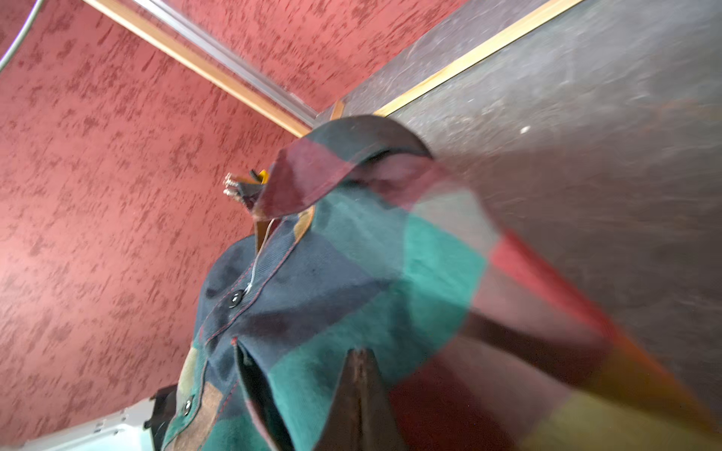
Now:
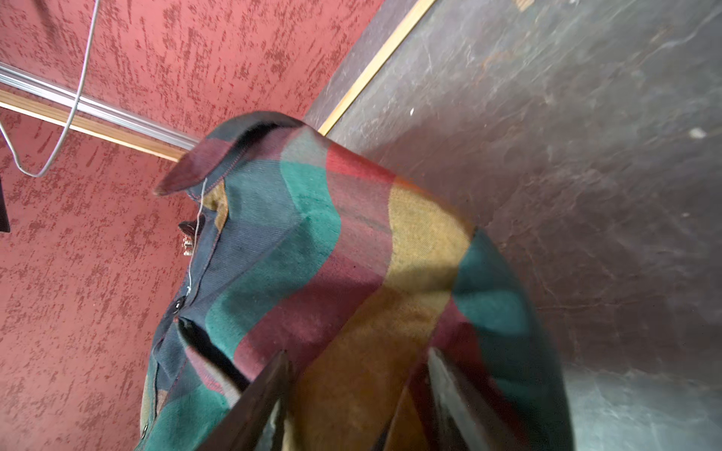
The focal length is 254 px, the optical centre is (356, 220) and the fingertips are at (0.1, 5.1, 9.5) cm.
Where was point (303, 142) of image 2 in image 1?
[457, 206]
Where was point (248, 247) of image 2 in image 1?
[322, 273]
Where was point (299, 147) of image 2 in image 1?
[449, 209]
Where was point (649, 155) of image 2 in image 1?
out of view
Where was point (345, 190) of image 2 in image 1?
[514, 306]
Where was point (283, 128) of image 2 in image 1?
[411, 157]
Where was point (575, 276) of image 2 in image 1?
out of view
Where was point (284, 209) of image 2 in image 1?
[382, 256]
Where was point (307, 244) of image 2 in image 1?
[402, 324]
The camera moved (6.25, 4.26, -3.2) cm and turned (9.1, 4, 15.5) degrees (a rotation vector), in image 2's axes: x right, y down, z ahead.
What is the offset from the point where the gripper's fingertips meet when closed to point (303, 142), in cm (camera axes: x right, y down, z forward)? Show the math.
In image 1: (457, 206)
Lens distortion: small
With the camera's turn undone = (457, 206) rotated by (-9.1, -4, -15.5) degrees = (435, 222)
Shift in x = 435 - 303 = 132 px
Pixels from centre = 435 - 356 = 79 px
Depth = (focal length * move right - pixels from centre * move ahead) / shift = (254 * 6.25 - 79 * (-3.2)) / 132 = (1587.5 - (-252.8)) / 132 = 1840.3 / 132 = 13.9 cm
Right of the camera: about -2.9 cm
Down from the camera: about -4.0 cm
Offset = (right, down, depth) - fingertips = (-2.9, -4.0, 13.9) - (0.1, 5.1, 9.5) = (-3.0, -9.1, 4.4) cm
Between the fingers? no
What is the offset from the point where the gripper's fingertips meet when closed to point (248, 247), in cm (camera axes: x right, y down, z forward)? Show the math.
In image 1: (322, 273)
Lens distortion: small
With the camera's turn undone = (322, 273) rotated by (-9.1, -4, -15.5) degrees = (324, 327)
Shift in y = 327 - 247 = 80 px
Pixels from centre = 327 - 220 = 107 px
Depth = (focal length * move down - pixels from centre * move ahead) / shift = (254 * 4.26 - 107 * (-3.2)) / 80 = (1082.04 - (-342.4)) / 80 = 1424.44 / 80 = 17.8 cm
Right of the camera: about -7.6 cm
Down from the camera: about 1.7 cm
Offset = (right, down, depth) - fingertips = (-7.6, 1.7, 17.8) - (0.1, 5.1, 9.5) = (-7.7, -3.4, 8.3) cm
Between the fingers? no
